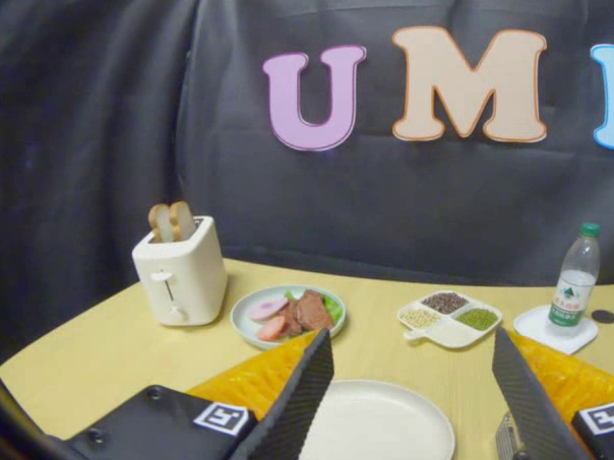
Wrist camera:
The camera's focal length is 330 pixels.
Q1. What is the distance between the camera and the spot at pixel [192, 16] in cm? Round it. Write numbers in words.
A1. Eighty centimetres.

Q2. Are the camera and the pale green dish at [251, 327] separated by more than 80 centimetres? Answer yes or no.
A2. No.

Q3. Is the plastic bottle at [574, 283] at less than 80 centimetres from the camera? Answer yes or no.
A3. Yes.

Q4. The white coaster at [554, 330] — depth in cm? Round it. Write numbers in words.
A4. Forty-two centimetres.

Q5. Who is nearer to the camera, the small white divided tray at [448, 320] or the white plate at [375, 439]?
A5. The white plate.

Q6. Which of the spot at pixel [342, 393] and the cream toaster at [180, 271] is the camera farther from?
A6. The cream toaster at [180, 271].

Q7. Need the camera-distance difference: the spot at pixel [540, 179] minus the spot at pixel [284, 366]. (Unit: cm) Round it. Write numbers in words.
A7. Fifty centimetres.

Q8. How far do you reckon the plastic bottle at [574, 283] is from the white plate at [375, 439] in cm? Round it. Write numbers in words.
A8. Forty centimetres.

